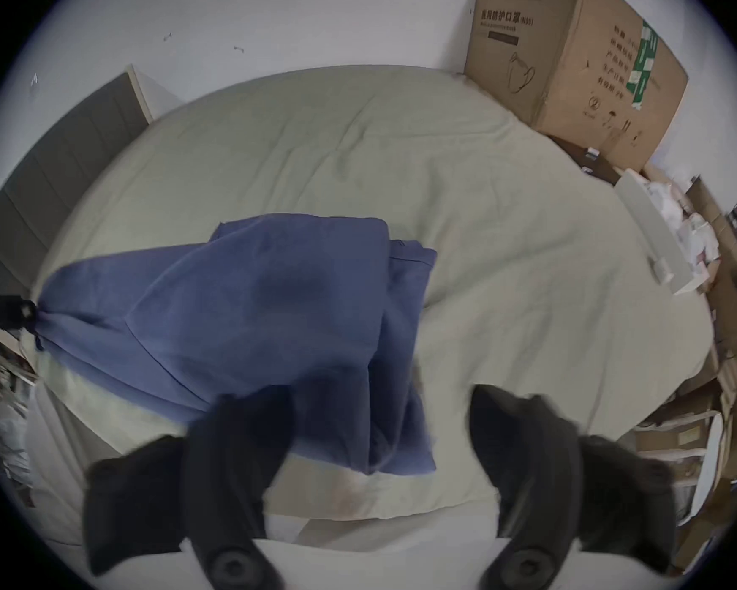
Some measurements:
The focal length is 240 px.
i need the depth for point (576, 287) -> Approximately 19 centimetres
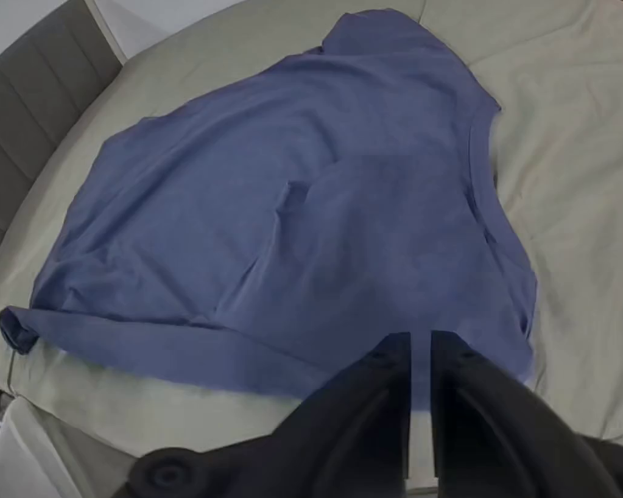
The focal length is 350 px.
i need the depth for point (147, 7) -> Approximately 99 centimetres
